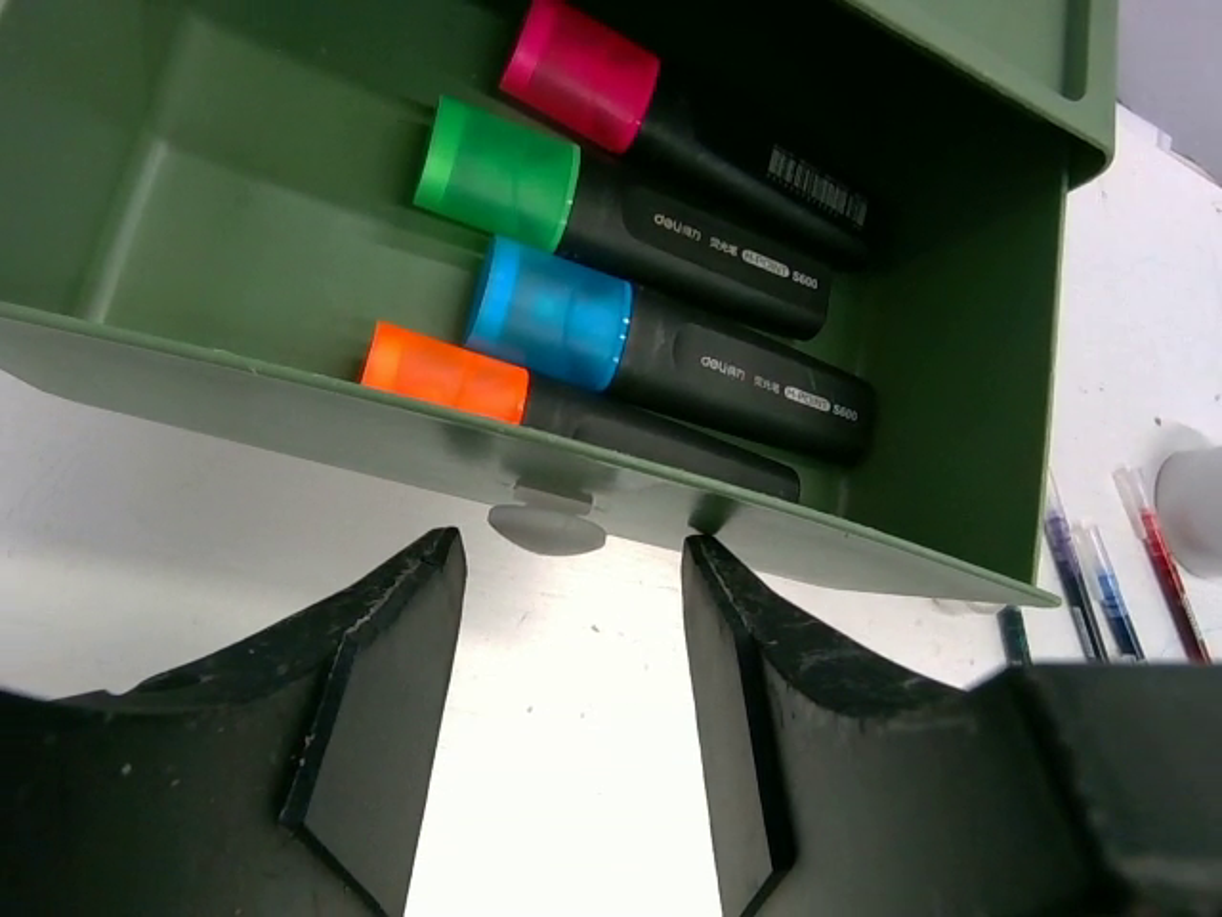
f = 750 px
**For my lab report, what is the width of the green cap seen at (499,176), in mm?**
~31 millimeters

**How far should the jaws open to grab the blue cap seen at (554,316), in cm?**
~3.4 centimeters

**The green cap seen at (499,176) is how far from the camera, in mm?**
~158 millimeters

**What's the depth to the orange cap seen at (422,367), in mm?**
~152 millimeters

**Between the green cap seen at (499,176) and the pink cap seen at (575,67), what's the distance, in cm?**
~3.1 centimeters

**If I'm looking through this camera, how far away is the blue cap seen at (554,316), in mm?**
~161 millimeters

